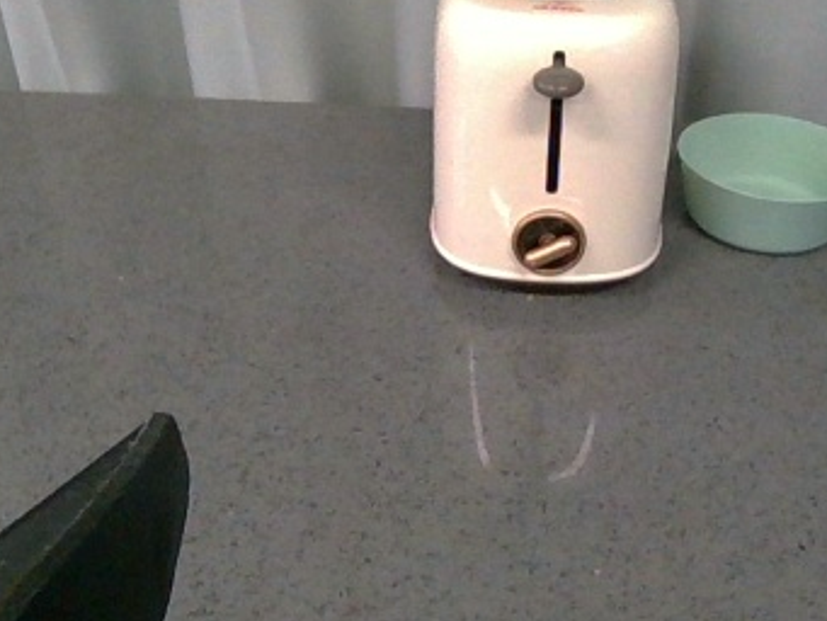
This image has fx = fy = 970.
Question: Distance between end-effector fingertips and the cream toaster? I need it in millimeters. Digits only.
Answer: 375

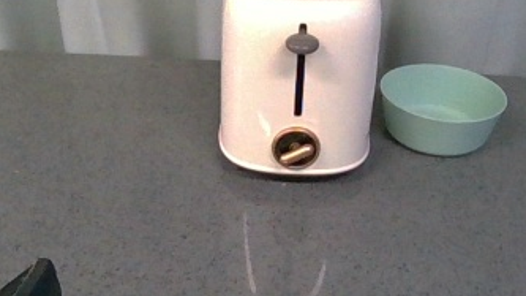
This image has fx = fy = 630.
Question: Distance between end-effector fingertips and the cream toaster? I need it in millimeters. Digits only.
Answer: 369

